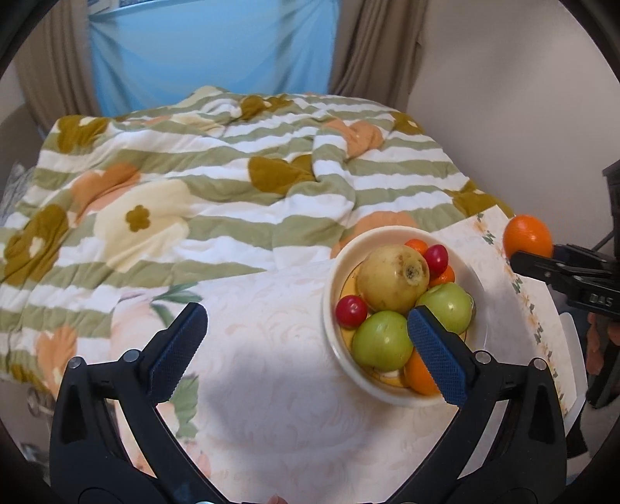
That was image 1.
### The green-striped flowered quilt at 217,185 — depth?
54.6 cm

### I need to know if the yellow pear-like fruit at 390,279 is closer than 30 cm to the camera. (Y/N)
Y

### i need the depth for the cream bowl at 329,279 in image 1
22.1 cm

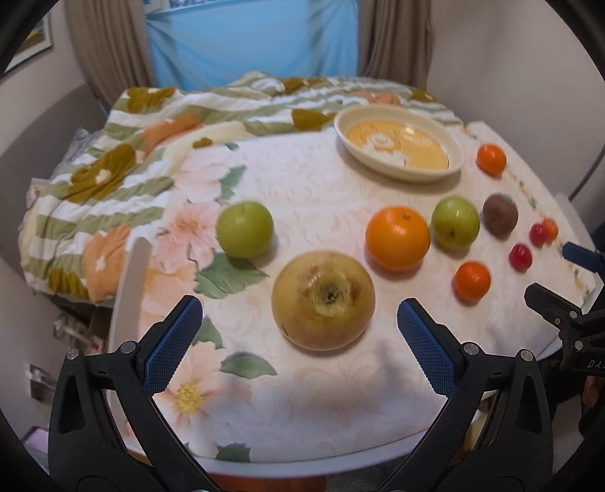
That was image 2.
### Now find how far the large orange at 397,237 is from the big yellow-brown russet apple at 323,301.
8.2 cm

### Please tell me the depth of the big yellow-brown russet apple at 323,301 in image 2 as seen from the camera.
13.2 cm

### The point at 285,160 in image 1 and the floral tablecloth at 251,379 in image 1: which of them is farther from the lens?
the point at 285,160 in image 1

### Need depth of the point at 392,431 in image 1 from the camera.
16.3 cm

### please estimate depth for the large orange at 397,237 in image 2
17.2 cm

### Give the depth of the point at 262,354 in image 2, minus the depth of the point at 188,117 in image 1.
-53.3 cm

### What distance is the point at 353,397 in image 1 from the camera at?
18.4 cm

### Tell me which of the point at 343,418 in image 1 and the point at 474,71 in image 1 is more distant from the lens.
the point at 474,71 in image 1

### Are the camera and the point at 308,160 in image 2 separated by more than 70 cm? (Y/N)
N

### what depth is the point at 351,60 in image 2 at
123.6 cm

